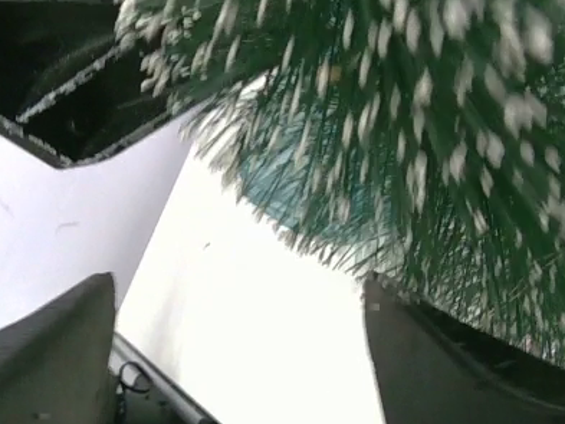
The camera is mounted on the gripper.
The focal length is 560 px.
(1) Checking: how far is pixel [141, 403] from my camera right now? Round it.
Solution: Around 61 cm.
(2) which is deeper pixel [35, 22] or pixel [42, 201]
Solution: Pixel [42, 201] is farther.
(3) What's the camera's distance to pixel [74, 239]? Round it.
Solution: 86 cm.
